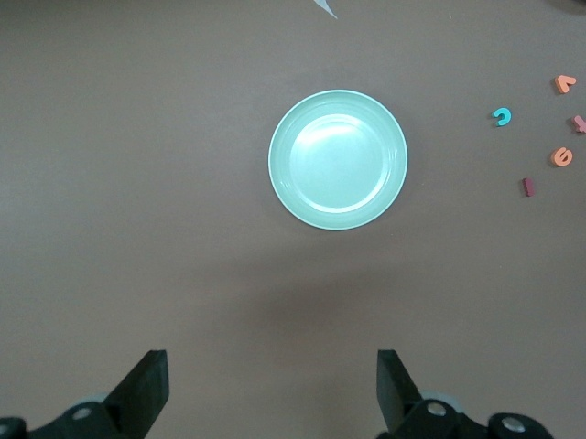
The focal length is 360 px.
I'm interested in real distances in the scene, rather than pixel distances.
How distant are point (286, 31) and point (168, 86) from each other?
188mm

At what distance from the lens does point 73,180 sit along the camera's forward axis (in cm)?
54.3

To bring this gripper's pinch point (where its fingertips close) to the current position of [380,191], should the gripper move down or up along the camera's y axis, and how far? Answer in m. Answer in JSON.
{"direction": "up", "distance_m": 0.109}

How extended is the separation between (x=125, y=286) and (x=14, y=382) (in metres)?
0.264

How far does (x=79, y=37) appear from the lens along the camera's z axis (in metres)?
0.512

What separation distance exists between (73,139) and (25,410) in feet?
1.533

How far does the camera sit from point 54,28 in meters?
0.511

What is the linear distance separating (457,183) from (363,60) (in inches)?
8.93

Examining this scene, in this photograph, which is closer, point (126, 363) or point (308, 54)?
point (308, 54)

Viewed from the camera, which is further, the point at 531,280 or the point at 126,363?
the point at 126,363

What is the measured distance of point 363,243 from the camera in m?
0.546

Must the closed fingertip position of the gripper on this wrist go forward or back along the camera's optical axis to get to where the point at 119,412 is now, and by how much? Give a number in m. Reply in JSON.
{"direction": "back", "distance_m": 0.052}

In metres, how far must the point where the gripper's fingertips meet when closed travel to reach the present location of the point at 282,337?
0.424

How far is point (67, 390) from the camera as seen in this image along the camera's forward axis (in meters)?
0.594

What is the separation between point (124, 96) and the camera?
522mm

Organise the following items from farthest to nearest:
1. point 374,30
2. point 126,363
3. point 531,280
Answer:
point 126,363
point 531,280
point 374,30

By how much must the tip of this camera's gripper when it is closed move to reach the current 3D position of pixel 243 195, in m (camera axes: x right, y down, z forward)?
(-0.070, -0.105, 0.375)

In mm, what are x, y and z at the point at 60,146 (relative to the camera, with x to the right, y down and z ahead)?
(-358, -117, 536)

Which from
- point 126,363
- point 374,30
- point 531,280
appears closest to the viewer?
point 374,30

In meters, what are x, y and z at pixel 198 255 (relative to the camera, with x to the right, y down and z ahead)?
(-0.153, 0.050, 0.555)

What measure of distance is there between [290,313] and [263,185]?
0.679ft

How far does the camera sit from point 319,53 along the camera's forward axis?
507mm

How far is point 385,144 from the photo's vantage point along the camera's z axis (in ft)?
1.681

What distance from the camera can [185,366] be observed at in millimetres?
583

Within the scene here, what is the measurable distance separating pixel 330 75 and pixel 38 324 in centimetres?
61.0

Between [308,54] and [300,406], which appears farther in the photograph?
[300,406]

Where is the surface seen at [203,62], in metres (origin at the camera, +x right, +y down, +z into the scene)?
(-0.134, -0.234, 0.512)
